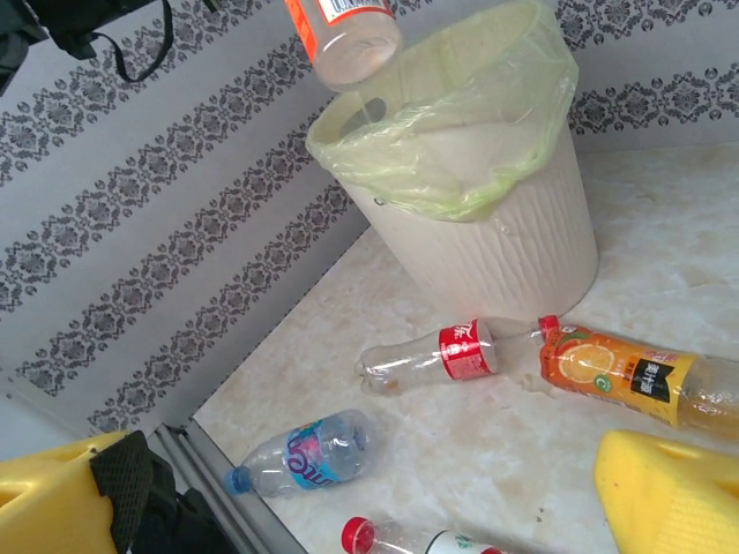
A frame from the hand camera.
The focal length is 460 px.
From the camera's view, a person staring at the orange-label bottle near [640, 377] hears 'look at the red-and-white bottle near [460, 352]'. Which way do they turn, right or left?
Left.
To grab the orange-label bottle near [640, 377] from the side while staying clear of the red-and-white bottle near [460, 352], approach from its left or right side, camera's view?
Right.
